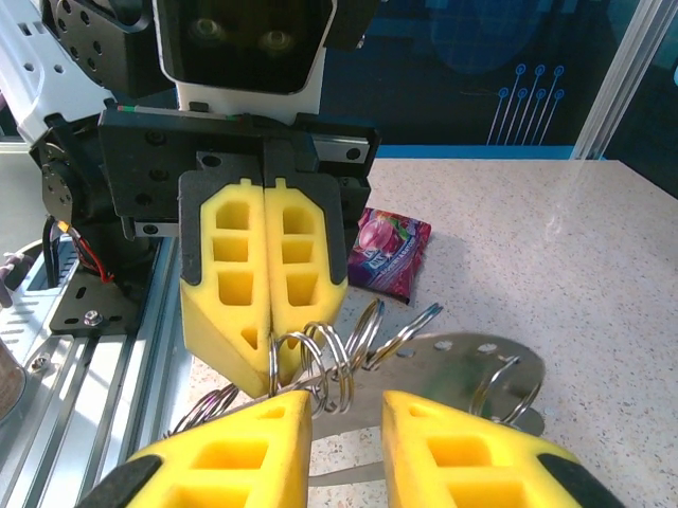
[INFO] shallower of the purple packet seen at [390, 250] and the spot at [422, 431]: spot at [422, 431]
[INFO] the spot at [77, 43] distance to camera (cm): 22.1
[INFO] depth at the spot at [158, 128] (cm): 13.3
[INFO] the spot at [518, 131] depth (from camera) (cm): 77.4
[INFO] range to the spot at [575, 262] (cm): 49.2
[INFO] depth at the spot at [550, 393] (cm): 34.5
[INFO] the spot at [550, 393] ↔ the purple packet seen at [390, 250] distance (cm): 19.7
